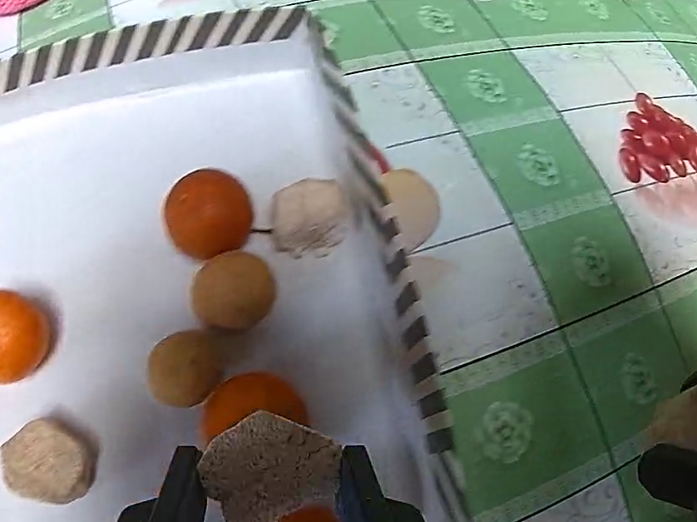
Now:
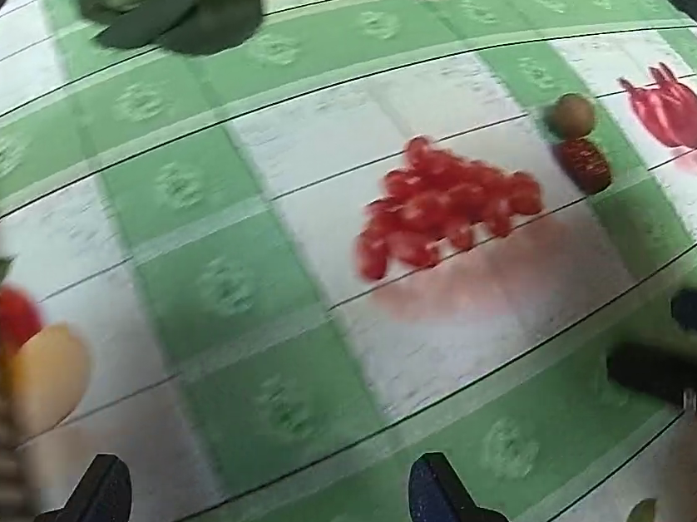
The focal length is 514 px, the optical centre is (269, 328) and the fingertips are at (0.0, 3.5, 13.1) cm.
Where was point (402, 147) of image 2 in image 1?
[632, 97]
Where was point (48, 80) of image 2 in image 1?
out of view
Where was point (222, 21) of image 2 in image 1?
out of view
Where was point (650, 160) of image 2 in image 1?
out of view
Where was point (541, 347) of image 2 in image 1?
out of view
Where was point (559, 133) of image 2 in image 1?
out of view
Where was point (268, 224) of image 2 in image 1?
[561, 128]
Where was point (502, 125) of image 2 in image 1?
[688, 98]
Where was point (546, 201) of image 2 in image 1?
out of view
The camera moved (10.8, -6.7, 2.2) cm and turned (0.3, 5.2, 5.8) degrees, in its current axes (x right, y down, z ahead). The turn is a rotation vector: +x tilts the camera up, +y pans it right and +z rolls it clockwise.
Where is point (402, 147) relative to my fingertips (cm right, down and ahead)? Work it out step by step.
Match in image 1: (632, 97)
Lens distortion: too large to triangulate
Depth by eye ≈ 20.1 cm
Right of the camera ≈ 5.6 cm
Down from the camera ≈ -7.6 cm
Offset = (right, down, depth) - fingertips = (5.6, -7.6, 20.1) - (0.0, 3.5, 13.1) = (5.6, -11.1, 7.0) cm
If I closed now, would that point be between the fingertips? no
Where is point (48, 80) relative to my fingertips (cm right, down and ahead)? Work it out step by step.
Match in image 1: out of view, so can't triangulate
Depth by eye ≈ 21.6 cm
Right of the camera ≈ -10.9 cm
Down from the camera ≈ -12.3 cm
Offset = (right, down, depth) - fingertips = (-10.9, -12.3, 21.6) - (0.0, 3.5, 13.1) = (-10.9, -15.8, 8.5) cm
If I closed now, would that point be between the fingertips? no
